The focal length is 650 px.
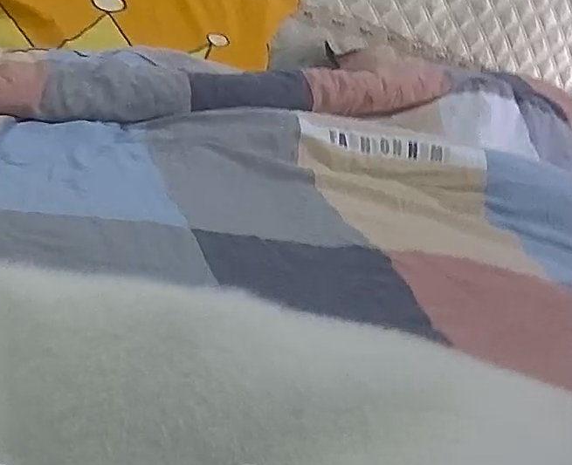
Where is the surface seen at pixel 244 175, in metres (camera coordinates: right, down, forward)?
(-0.040, -0.056, 0.641)

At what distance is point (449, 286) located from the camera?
1.827 ft

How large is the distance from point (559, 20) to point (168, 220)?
117.1 cm

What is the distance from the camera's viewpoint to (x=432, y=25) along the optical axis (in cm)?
124.0

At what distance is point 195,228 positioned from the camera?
0.51 meters

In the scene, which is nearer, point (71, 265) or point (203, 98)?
point (71, 265)

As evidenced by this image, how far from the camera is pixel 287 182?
2.158ft

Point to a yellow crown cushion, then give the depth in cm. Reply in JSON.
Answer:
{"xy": [83, 2], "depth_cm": 88.1}

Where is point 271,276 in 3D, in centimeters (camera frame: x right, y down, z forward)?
(-1.1, 3.2, 48.0)

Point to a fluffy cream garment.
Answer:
[170,377]

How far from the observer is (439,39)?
1.25 meters

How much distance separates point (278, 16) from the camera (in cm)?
102.5

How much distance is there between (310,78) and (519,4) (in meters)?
0.72

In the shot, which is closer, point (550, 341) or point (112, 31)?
point (550, 341)

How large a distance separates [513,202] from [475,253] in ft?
0.59

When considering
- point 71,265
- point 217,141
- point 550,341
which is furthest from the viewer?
point 217,141

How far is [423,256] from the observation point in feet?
1.94

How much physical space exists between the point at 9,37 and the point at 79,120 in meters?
0.25

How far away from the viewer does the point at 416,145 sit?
2.569ft
